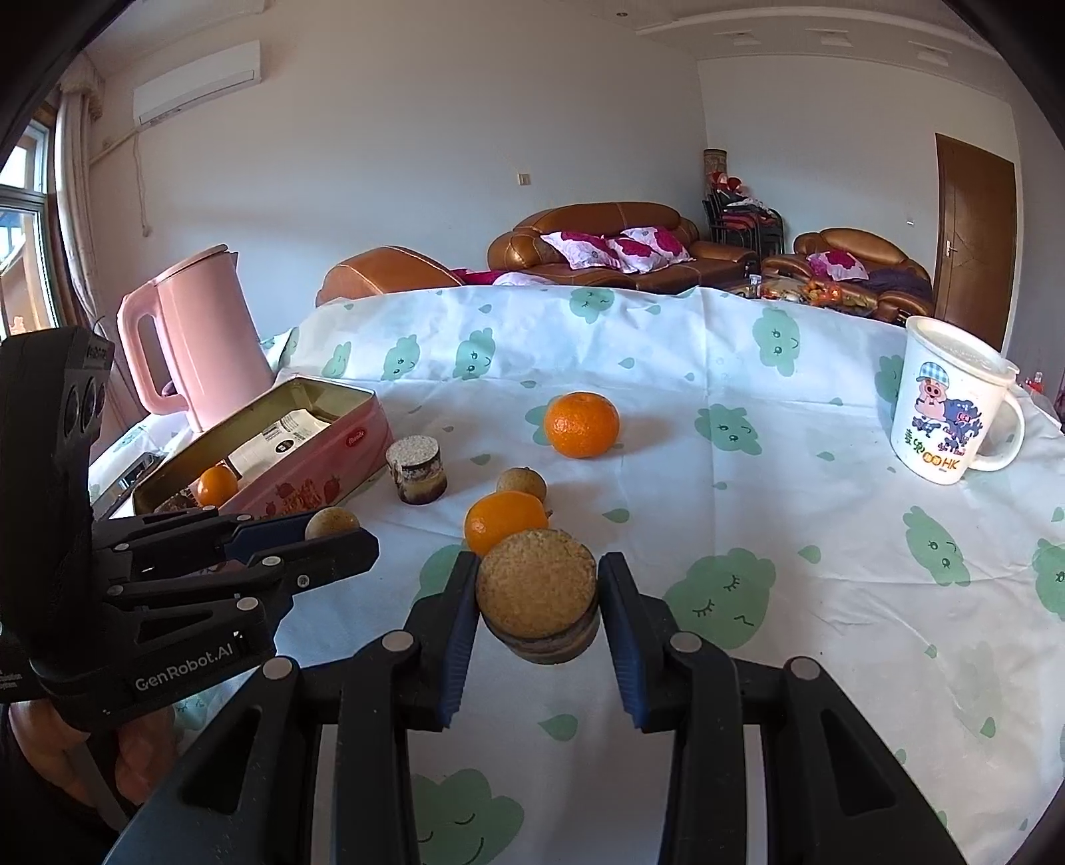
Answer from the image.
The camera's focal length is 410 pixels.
Which direction, right or left, gets the pink kettle over to the orange at pixel column 582, row 424? right
Quick one: the orange at pixel column 582, row 424 wider than 3 cm? yes
Seen from the camera, does the pink kettle appear farther or closer than the orange at pixel column 582, row 424? farther
